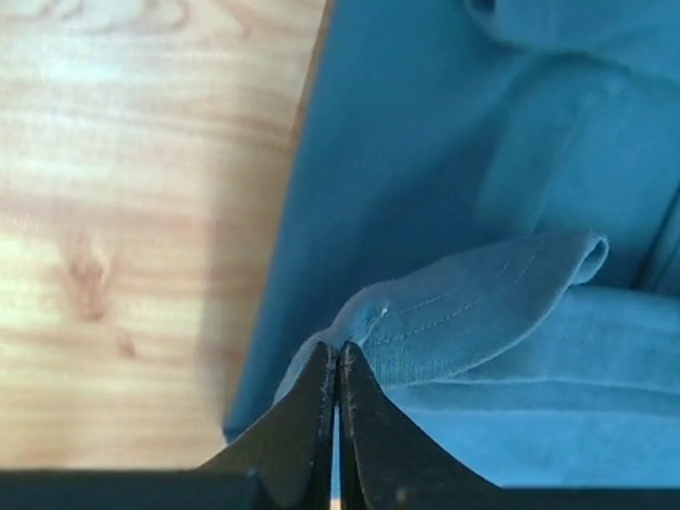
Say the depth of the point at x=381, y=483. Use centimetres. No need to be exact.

7 centimetres

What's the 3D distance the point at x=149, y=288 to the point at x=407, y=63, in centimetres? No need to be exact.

12 centimetres

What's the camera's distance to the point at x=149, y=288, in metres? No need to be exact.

0.23 metres

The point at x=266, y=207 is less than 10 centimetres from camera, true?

no

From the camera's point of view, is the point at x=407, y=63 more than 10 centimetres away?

yes

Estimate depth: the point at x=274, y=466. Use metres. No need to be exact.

0.08 metres

